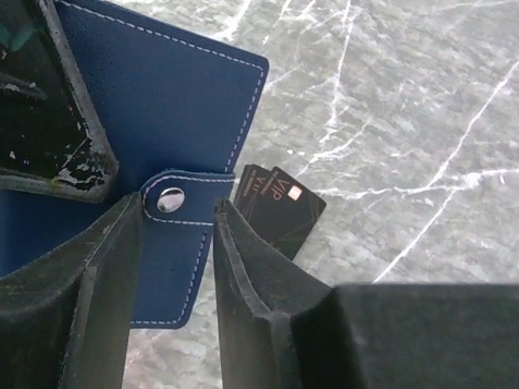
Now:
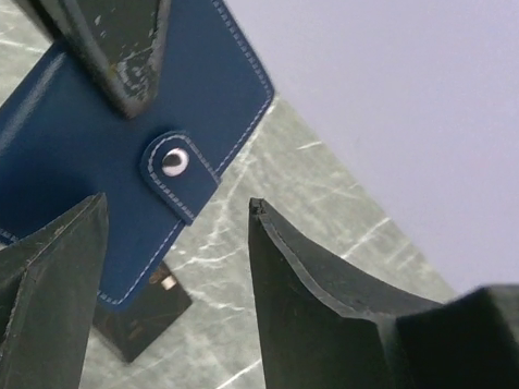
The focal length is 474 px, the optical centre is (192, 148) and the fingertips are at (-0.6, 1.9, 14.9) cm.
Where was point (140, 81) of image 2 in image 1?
[92, 171]
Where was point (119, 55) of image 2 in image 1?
[54, 166]
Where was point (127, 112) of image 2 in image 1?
[94, 201]
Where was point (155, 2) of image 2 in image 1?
[66, 98]
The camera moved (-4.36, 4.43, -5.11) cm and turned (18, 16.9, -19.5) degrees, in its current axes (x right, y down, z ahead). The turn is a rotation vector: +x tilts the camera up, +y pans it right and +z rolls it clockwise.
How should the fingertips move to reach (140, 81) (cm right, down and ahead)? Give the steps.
In image 1: (92, 171)
Lens distortion: small
Without the rotation = (92, 171) rotated by (-18, -16.9, 19.5) degrees = (-109, 269)
Shift in x = -109 - 140 = -249 px
Pixels from centre = -109 - 192 = -301 px
Depth = (focal length * move right - pixels from centre * move ahead) / shift = (474 * (-4.36) - (-301) * (-5.11)) / (-249) = (-2066.64 - 1538.11) / (-249) = -3604.75 / (-249) = 14.5 cm
Right of the camera = (x - centre x) * depth / focal length = (140 - 192) * 14.5 / 474 = -1.6 cm
Down from the camera = (y - centre y) * depth / focal length = (81 - 148) * 14.5 / 474 = -2.0 cm
Offset = (right, down, depth) - fingertips = (-1.6, -2.0, 14.5) - (-0.6, 1.9, 14.9) = (-1.0, -3.9, -0.4) cm
Is that point where the fingertips would close? no
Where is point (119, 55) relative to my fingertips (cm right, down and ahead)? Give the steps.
In image 1: (54, 166)
Lens distortion: small
Without the rotation = (54, 166) rotated by (-18, -16.9, 19.5) degrees = (-154, 249)
Shift in x = -154 - 119 = -273 px
Pixels from centre = -154 - 192 = -346 px
Depth = (focal length * move right - pixels from centre * move ahead) / shift = (474 * (-4.36) - (-346) * (-5.11)) / (-273) = (-2066.64 - 1768.06) / (-273) = -3834.7 / (-273) = 14.0 cm
Right of the camera = (x - centre x) * depth / focal length = (119 - 192) * 14.0 / 474 = -2.2 cm
Down from the camera = (y - centre y) * depth / focal length = (55 - 148) * 14.0 / 474 = -2.7 cm
Offset = (right, down, depth) - fingertips = (-2.2, -2.7, 14.0) - (-0.6, 1.9, 14.9) = (-1.6, -4.6, -0.9) cm
Is that point where the fingertips would close? no
